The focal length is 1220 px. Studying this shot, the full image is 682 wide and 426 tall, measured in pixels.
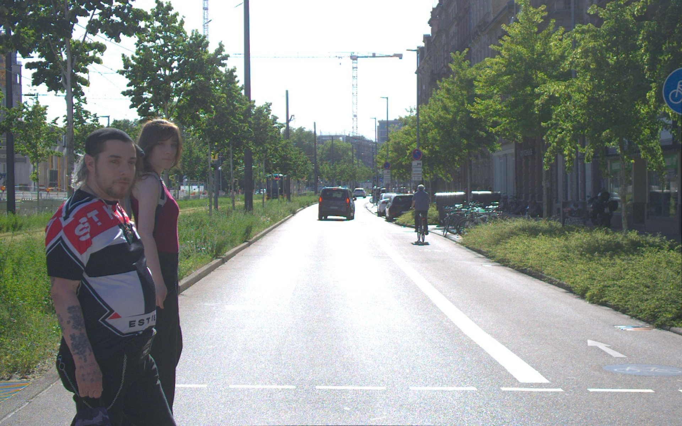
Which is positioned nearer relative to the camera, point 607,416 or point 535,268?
point 607,416

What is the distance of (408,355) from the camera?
11.7 meters

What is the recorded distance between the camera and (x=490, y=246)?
3245 cm

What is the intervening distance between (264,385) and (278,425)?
1.81 metres

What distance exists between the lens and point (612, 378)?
10391mm

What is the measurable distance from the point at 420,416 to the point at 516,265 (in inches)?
766

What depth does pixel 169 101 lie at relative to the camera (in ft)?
85.6

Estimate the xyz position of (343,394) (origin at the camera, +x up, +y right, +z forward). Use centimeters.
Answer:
(-142, 4, 932)

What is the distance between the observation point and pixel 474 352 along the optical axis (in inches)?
471

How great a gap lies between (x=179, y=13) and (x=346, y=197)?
41.2 m

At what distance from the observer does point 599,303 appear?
18.0 meters

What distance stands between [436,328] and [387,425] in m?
6.00

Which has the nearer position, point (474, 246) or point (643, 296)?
point (643, 296)

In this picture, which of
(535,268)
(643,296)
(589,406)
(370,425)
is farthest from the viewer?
(535,268)

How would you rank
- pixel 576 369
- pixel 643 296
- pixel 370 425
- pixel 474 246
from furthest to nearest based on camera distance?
pixel 474 246 → pixel 643 296 → pixel 576 369 → pixel 370 425

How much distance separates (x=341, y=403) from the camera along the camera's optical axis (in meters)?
8.86

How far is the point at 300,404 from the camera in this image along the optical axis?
8.90 meters

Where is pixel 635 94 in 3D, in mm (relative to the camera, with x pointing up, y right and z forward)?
(2328, 6070, 24893)

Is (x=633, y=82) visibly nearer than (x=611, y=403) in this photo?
No

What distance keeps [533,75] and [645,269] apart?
17633 mm

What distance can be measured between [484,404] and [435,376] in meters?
1.46

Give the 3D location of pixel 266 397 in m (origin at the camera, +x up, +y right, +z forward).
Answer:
(-1.41, -0.54, 9.16)

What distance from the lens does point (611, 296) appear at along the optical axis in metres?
17.8
